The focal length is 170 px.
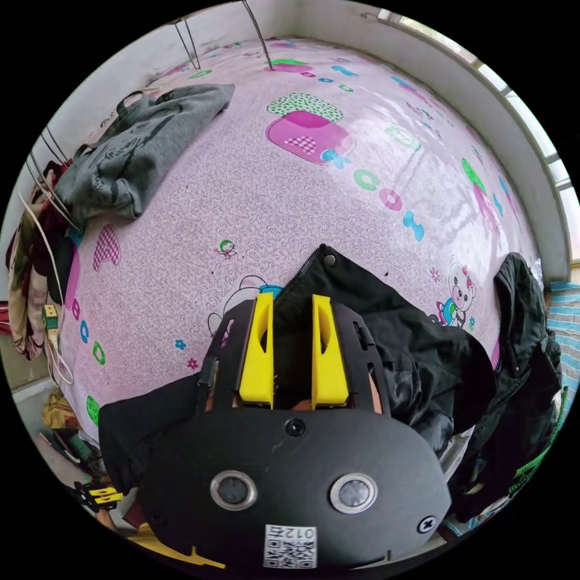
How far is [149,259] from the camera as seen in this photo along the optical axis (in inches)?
7.21

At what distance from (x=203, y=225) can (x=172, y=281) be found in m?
0.08

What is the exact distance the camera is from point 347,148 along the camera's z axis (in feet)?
0.67

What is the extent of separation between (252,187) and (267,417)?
23.6 cm

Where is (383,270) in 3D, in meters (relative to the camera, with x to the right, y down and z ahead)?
(0.121, -0.033, 0.201)

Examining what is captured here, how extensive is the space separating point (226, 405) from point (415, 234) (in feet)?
0.96

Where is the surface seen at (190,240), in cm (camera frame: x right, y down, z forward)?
(-12.9, -7.1, 18.8)

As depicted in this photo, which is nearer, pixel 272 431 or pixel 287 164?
pixel 272 431

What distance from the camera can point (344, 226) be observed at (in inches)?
7.85

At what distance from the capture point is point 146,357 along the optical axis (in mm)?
181

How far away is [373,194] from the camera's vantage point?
0.665 feet

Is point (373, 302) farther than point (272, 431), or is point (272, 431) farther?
point (373, 302)

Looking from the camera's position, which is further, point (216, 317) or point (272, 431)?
point (216, 317)

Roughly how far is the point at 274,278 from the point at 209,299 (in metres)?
0.08

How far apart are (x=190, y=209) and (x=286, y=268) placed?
155 mm

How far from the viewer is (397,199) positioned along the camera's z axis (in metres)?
0.20

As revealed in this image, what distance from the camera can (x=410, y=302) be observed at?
0.20 m

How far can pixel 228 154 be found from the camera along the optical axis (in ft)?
0.63

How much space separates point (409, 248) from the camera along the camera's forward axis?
0.670ft

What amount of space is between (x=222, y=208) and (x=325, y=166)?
0.513 ft

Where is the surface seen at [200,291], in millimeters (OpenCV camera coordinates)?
(-110, -5, 189)
